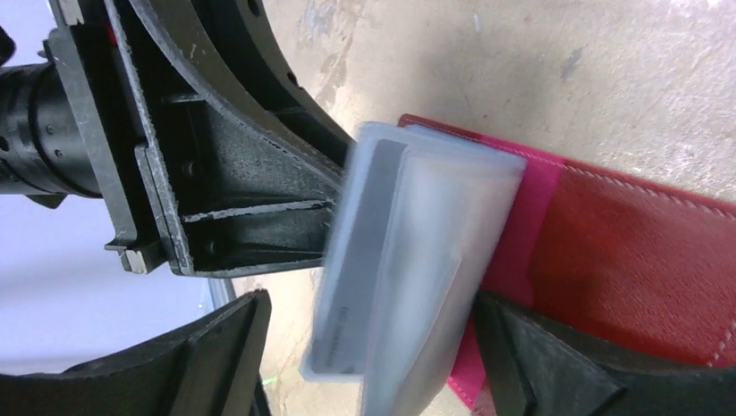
Can you measure the pale grey credit card seen at [361, 242] to the point at [619, 89], in inches?
Answer:
3.6 inches
Which is closer: the point at [116, 195], the pale grey credit card seen at [361, 242]?
Answer:
The pale grey credit card seen at [361, 242]
Is it the case that the point at [117, 145] lies farther from the camera than the point at [8, 271]? Answer yes or no.
Answer:
No
How far off is the point at [116, 195] from the point at [97, 39], in inches?
Answer:
1.9 inches
in the picture how much farther away the point at [202, 13] is than the point at [619, 89]
(Unit: inches)
Answer:
0.8 inches
Which object has the greater depth, the point at [196, 389] or the point at [97, 39]?
Answer:
The point at [97, 39]
Next, the distance between the point at [8, 271] and the point at [117, 145]. (Unit: inches)
Answer:
24.8 inches
How far do you reckon the point at [202, 13] is from the point at [196, 389], in inches?
Answer:
4.8 inches
